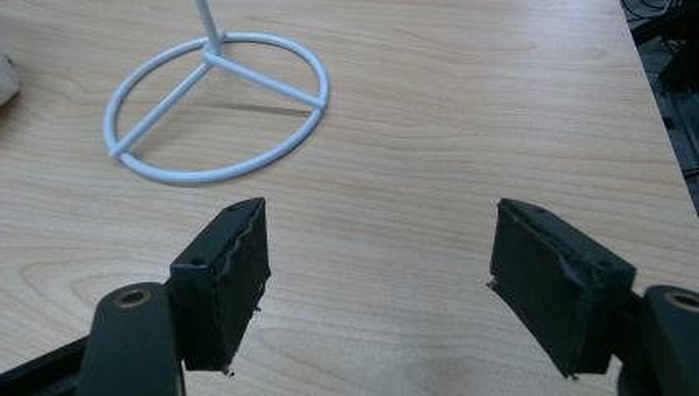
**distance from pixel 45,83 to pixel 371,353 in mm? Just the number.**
276

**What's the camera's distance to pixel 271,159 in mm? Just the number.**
189

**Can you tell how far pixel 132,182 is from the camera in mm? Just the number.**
188

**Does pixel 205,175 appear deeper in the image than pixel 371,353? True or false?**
True

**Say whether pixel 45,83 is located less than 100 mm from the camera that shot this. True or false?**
False

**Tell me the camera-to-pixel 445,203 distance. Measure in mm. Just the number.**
171

